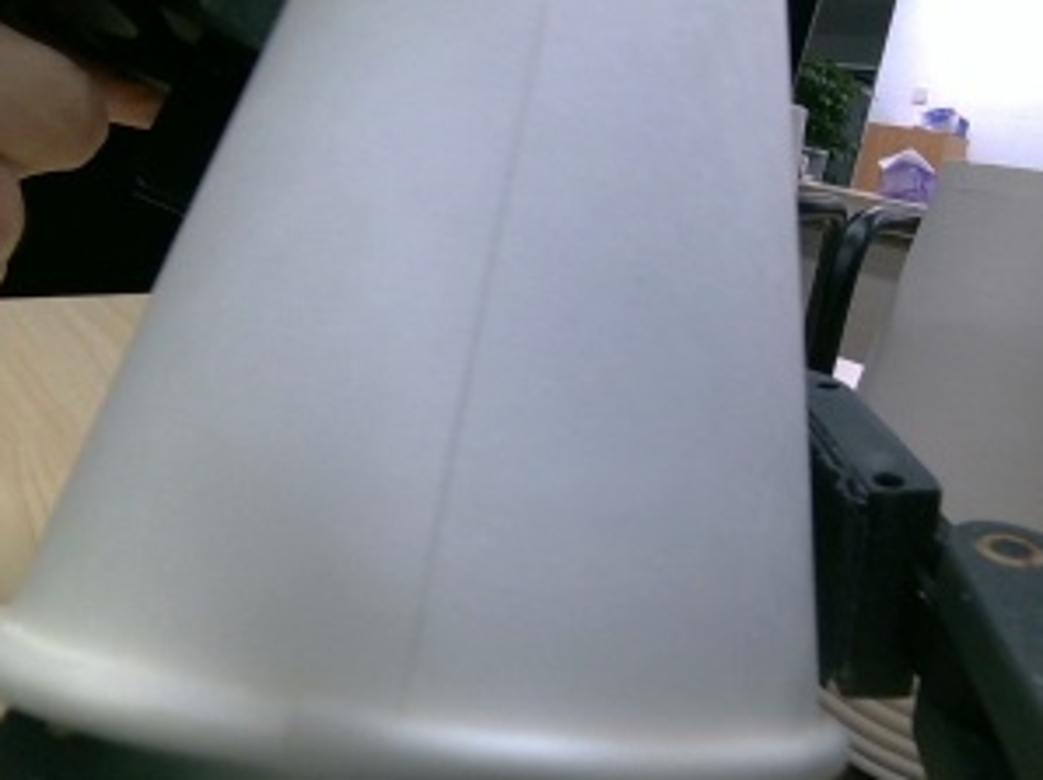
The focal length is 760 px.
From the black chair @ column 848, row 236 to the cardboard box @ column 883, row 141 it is 243.1 cm.
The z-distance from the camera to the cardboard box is 233.9 cm.
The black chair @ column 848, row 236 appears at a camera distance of 16.5 cm.
